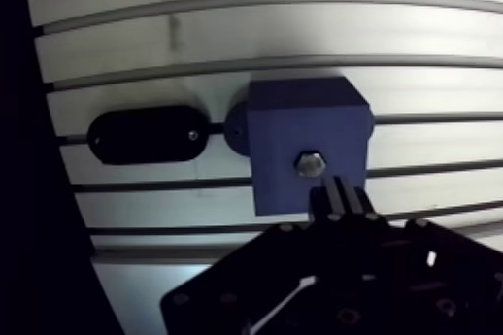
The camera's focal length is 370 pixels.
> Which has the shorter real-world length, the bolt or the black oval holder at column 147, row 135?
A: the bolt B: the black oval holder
A: the bolt
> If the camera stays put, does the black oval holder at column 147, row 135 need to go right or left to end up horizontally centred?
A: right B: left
A: right
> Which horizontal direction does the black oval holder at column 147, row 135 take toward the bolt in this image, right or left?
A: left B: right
B: right
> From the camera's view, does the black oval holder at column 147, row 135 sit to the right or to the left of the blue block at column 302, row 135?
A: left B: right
A: left
